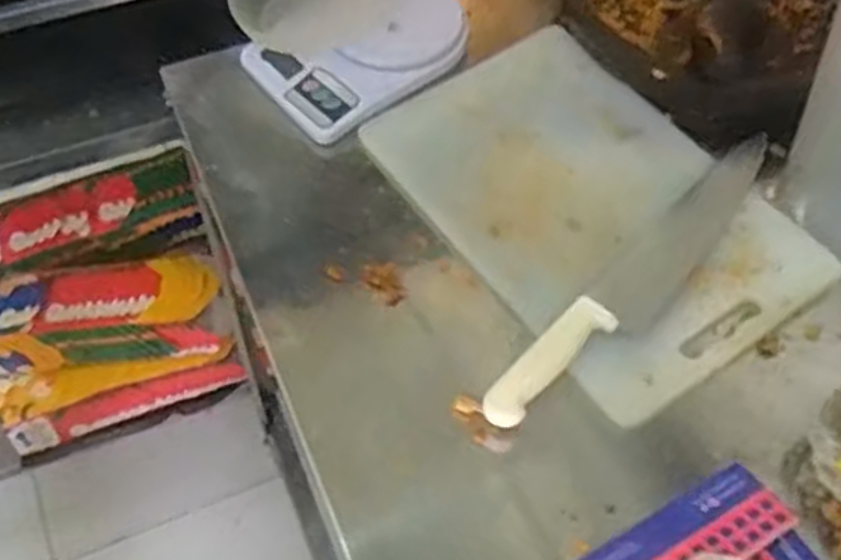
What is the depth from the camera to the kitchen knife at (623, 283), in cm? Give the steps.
Edges: (766, 143), (492, 426)
True size across the line of sight ≈ 30.6 cm
Size in the image = √((766 - 492)² + (426 - 143)²) = 394 px
Focal length ≈ 950 px
Depth = focal length · true size / size in the image = 950 · 30.6 / 394 = 73.8 cm
